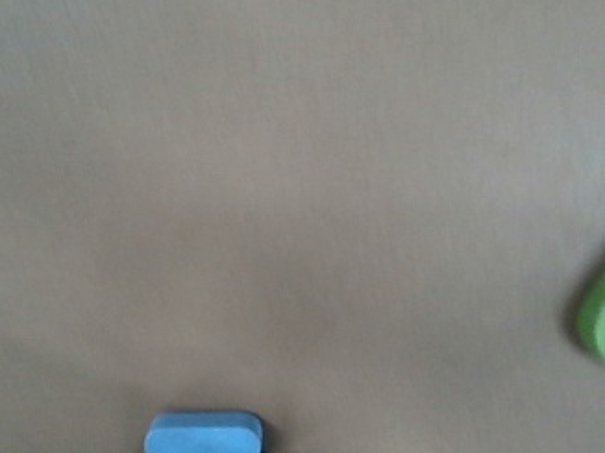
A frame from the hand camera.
Operator: If you stretched a string from the spot at pixel (x=100, y=98) straight to the spot at pixel (x=315, y=50), how long would it be? I need it in centimeters.
Robot: 4.3cm
Operator: I'd like the distance from the camera to the spot at pixel (x=100, y=98). I need it in centimeters.
Robot: 14.0cm
Operator: Find the depth of the spot at pixel (x=217, y=450). I need it in centimeters.
Robot: 14.0cm
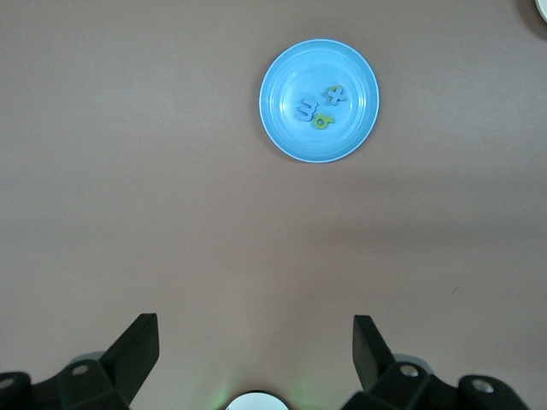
Operator: If you stretched a string from the spot at pixel (x=144, y=28) straight to the spot at pixel (x=411, y=282), how long would it be? I need it in centimeters.
Robot: 66.8cm
Operator: I'd like the distance from the camera to the spot at pixel (x=411, y=282). I need it in centimeters.
Robot: 64.2cm
Operator: Find the depth of the spot at pixel (x=158, y=297). I need it in centimeters.
Robot: 66.3cm
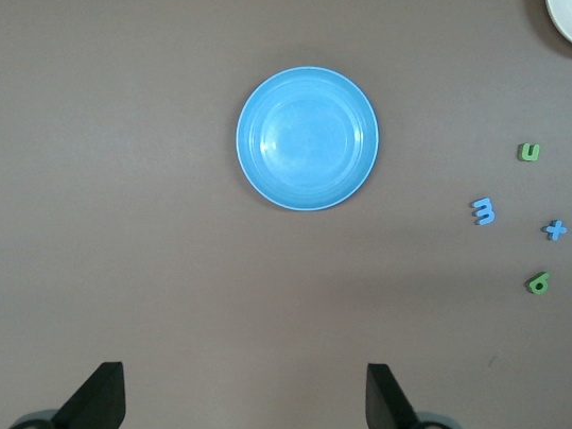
Operator: If you stretched a string from the spot at pixel (x=10, y=339) straight to the spot at pixel (x=527, y=143), how long would it be? I need it in centimeters.
Robot: 84.6cm
Operator: I'd like the distance from the camera to the spot at pixel (x=387, y=234). I need it in centimeters.
Robot: 62.1cm
Operator: Find the depth of the spot at pixel (x=534, y=203). I need it in centimeters.
Robot: 62.0cm
